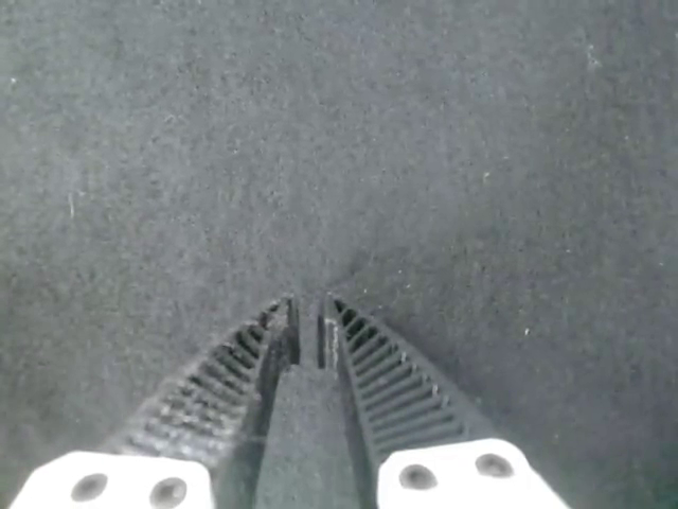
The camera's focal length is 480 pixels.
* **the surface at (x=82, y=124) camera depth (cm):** 15.4
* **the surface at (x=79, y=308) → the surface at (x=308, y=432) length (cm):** 8.0
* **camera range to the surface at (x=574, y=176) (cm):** 14.7
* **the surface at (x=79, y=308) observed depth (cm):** 14.9
